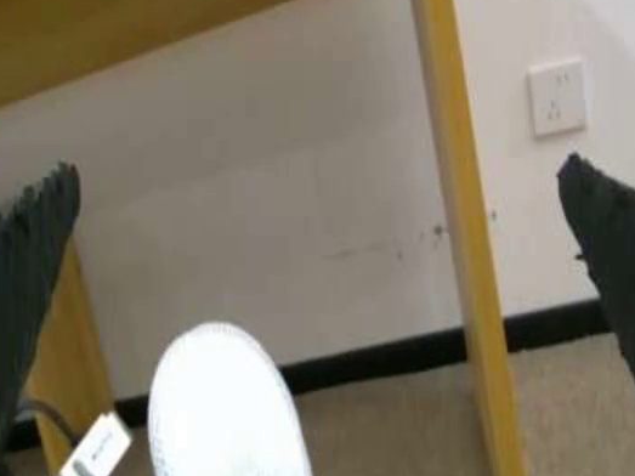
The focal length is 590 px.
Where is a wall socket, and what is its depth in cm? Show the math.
Pixel: (555, 81)
Edge pixels: (531, 99), (585, 95)
Size in pixels = √((585 − 531)² + (99 − 95)²) = 54 px
Physical size ≈ 9.0 cm
Depth = focal length × physical size ÷ size in pixels = 590 × 9.0 ÷ 54 = 98.3 cm
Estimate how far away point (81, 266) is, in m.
1.254
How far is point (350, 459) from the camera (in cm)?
98.7
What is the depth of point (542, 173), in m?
1.050
